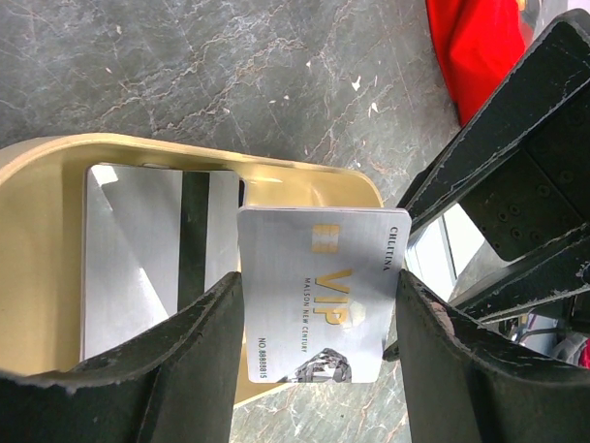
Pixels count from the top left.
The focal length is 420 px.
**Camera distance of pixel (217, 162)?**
6.9 inches

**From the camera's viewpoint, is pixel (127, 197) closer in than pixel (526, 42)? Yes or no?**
Yes

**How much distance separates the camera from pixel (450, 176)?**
5.9 inches

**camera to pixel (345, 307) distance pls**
5.8 inches

